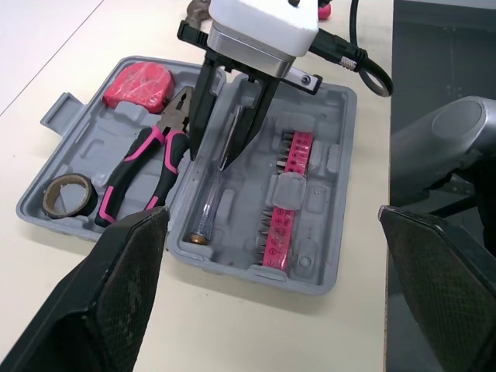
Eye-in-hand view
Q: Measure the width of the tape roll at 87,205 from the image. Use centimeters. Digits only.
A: 4.2
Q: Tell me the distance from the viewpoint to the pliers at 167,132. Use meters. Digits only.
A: 0.279
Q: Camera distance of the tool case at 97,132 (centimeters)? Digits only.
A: 28.5
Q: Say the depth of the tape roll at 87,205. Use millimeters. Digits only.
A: 238
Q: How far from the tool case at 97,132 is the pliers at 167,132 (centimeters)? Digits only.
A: 6.9
